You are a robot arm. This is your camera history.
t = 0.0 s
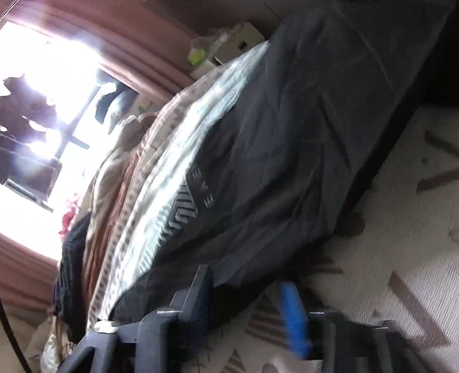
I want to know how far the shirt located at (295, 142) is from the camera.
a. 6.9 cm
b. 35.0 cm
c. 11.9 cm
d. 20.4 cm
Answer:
c
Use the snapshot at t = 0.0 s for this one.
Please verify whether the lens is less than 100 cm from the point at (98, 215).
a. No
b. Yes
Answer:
b
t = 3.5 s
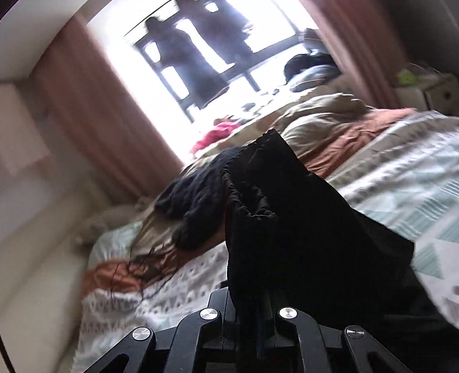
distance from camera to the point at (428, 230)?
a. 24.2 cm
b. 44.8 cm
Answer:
a
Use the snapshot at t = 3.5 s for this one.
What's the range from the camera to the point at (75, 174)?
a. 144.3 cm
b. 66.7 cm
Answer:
a
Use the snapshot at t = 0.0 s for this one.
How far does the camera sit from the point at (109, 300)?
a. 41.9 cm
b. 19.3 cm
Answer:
a
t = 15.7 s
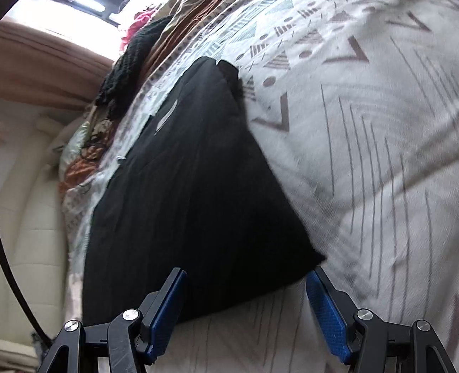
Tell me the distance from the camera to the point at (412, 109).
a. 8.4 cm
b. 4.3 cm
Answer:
a
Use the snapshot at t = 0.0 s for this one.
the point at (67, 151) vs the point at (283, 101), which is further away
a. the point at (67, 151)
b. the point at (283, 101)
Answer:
a
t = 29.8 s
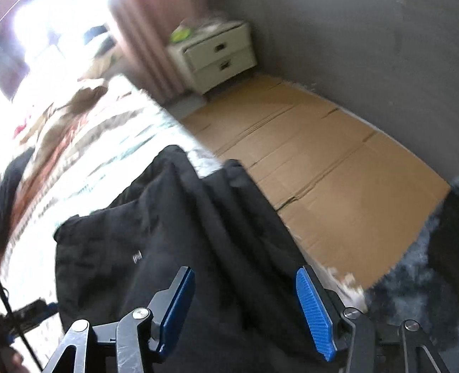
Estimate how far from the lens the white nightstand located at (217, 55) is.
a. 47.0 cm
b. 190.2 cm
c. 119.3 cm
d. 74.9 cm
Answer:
c
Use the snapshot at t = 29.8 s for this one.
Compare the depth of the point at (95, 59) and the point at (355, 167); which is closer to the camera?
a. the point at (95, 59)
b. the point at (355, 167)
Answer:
b
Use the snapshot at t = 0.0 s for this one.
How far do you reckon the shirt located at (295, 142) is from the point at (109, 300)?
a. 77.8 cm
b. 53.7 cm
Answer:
b
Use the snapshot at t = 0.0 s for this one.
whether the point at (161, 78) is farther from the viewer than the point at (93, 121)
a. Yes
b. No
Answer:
b
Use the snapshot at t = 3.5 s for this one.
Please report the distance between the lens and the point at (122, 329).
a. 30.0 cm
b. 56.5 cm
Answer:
b
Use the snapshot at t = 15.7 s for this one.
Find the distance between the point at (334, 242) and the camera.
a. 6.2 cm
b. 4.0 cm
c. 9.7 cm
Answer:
c
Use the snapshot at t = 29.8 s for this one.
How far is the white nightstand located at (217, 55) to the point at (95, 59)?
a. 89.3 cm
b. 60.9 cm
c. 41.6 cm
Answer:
a
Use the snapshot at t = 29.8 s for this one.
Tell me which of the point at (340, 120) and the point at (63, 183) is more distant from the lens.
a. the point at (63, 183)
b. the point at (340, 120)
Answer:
b
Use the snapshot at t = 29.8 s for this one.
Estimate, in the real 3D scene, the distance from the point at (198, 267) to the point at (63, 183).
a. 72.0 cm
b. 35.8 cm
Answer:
a
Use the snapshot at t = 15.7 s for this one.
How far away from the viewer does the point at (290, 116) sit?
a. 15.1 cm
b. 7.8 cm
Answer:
a
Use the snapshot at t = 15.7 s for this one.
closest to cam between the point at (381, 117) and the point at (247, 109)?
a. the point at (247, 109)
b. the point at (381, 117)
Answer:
b
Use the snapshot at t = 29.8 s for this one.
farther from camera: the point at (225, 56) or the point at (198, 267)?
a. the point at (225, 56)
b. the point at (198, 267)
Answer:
a
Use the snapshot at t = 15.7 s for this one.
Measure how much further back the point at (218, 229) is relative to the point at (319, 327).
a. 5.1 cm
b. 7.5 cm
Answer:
a
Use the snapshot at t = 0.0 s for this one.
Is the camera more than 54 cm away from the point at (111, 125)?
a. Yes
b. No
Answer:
a
